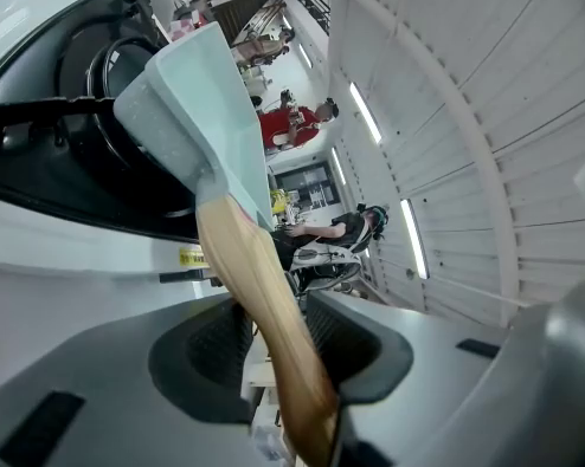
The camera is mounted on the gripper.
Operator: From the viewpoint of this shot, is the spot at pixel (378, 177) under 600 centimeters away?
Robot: yes
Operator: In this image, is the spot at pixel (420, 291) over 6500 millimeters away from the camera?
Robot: no
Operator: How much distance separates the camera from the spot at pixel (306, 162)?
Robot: Maybe 507.6 centimeters.
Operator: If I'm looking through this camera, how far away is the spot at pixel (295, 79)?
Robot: Maybe 417.2 centimeters.
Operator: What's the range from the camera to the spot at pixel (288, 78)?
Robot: It's about 417.8 centimeters away.
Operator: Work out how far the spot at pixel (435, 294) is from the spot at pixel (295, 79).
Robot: That's roughly 636.7 centimeters.
